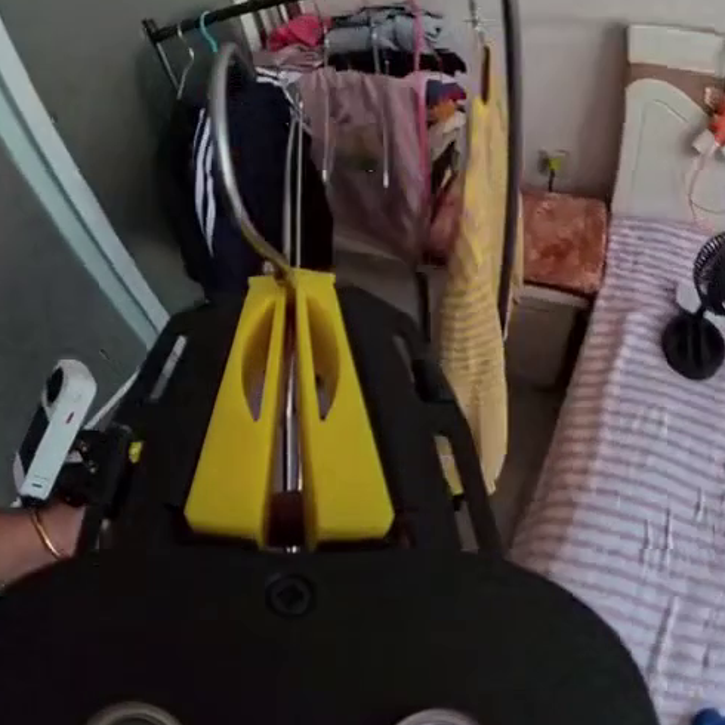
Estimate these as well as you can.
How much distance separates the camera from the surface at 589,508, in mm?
Approximately 1128 millimeters.
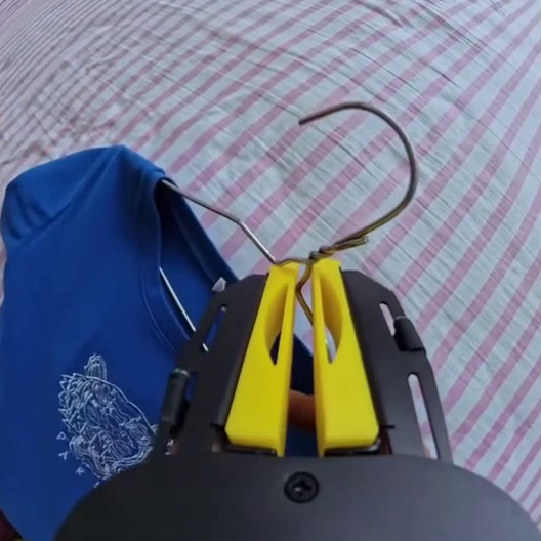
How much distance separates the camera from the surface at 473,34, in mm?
Approximately 351 millimeters.
